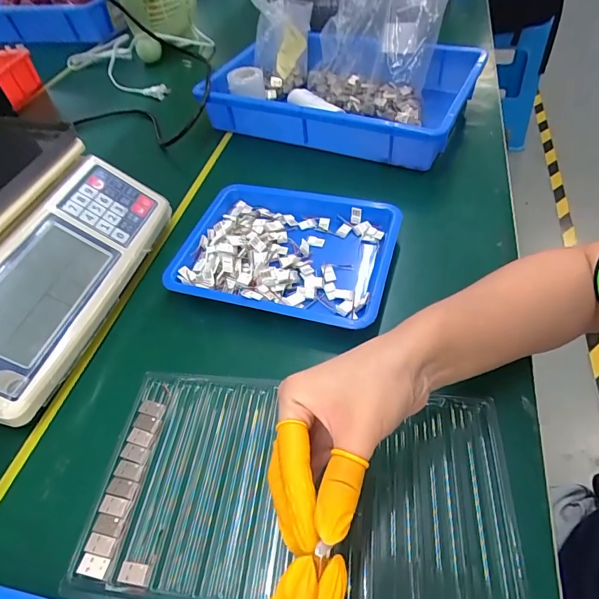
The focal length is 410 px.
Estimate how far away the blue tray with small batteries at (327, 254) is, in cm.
44.2
